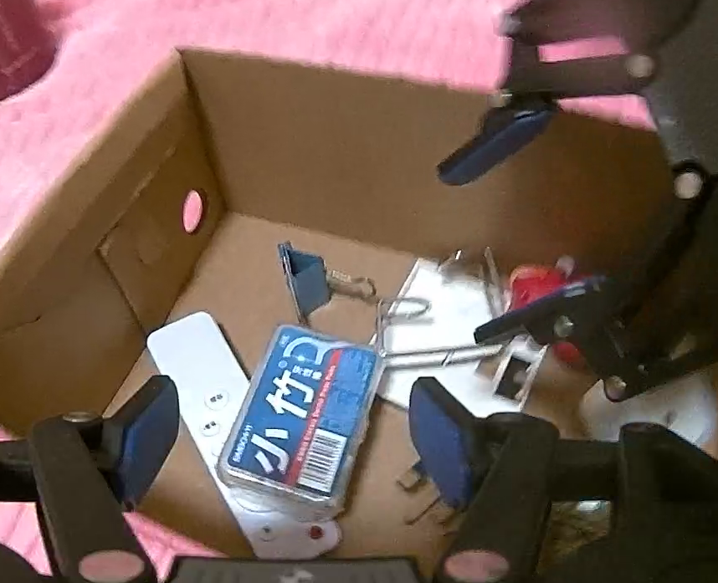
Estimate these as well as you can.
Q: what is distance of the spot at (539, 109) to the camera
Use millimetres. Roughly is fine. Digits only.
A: 207
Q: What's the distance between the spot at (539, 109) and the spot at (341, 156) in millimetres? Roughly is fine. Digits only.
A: 144
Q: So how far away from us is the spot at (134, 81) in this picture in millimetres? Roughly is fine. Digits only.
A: 503
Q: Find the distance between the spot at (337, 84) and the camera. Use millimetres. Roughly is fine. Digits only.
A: 290
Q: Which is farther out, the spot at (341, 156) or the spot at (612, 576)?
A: spot at (341, 156)
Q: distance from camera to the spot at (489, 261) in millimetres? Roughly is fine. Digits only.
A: 352
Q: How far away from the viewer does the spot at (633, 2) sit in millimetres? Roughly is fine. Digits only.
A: 168
